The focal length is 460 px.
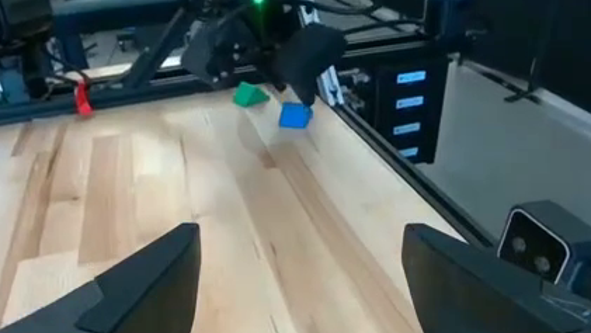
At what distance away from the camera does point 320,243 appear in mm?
335

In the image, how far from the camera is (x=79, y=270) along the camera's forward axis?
31.2 centimetres

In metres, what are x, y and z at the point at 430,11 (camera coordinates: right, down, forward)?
(0.198, -0.228, 0.684)

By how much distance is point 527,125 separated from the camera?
2.183 m

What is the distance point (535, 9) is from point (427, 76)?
206.8 cm

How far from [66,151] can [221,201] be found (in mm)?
203

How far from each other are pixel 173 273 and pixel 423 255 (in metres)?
0.051

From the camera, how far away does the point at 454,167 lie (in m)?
1.899

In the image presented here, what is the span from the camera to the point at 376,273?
0.309 m

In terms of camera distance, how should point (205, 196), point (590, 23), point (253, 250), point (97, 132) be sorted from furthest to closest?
point (590, 23) > point (97, 132) > point (205, 196) > point (253, 250)

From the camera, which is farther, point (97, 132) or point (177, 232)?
point (97, 132)

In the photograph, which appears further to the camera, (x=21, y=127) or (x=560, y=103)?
(x=560, y=103)

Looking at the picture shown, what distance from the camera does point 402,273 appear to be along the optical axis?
1.011 feet

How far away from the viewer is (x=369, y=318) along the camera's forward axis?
0.277m

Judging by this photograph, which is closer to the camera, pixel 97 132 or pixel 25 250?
pixel 25 250

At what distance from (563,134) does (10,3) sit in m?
2.219

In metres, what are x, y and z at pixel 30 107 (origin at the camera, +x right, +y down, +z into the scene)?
(-0.325, -0.072, 0.531)

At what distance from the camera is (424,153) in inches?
28.76

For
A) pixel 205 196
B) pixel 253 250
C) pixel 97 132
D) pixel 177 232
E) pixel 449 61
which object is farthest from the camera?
pixel 449 61

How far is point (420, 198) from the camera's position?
1.244 feet

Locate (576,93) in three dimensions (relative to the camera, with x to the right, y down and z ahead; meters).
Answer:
(1.306, -0.341, 2.206)

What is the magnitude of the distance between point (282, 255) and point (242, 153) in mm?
155

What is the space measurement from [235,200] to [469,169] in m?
1.678
